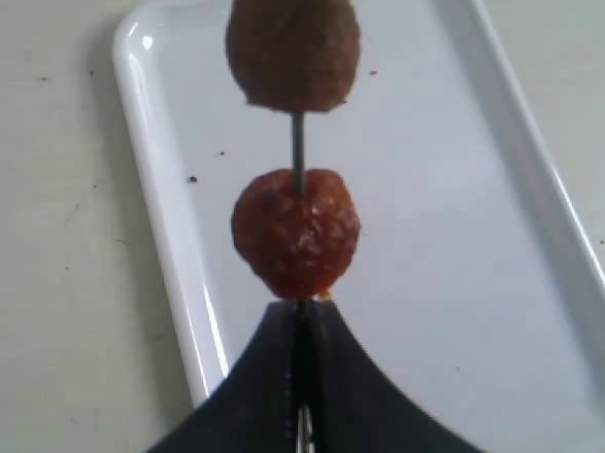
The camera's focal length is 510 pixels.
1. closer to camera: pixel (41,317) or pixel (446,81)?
Pixel (41,317) is nearer the lens.
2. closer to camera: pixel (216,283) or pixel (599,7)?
Pixel (216,283) is nearer the lens.
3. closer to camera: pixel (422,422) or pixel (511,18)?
Pixel (422,422) is nearer the lens.
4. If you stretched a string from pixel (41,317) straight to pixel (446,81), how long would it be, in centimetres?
22.6 cm or so.
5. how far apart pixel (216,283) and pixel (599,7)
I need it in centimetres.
roughly 27.3 cm
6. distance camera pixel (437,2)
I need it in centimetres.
Approximately 28.0 cm.
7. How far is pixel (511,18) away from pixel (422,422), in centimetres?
Somewhere around 28.1 cm.
